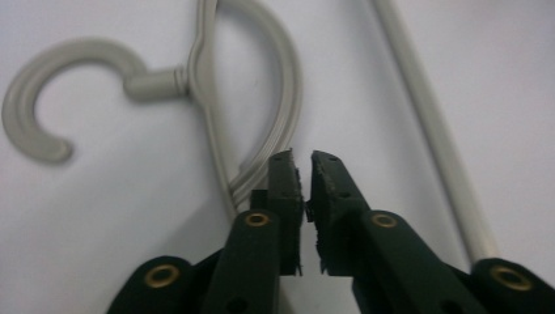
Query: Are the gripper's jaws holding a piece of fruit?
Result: No, there is no fruit between the jaws.
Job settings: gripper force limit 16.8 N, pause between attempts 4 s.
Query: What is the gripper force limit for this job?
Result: 16.8 N
Query: How far are the spot at (105,247) and the point at (432,131) from each other? Round it. Say it as you would aloud.
Result: Sixteen centimetres.
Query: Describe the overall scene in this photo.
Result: A dark gripper with two jaws and brass-coloured round fittings reaches in from the bottom of the view. Beyond it, grey plastic pieces lie on a plain pale surface, including a curved hook attached to a looped frame on the left and a long straight piece on the right.
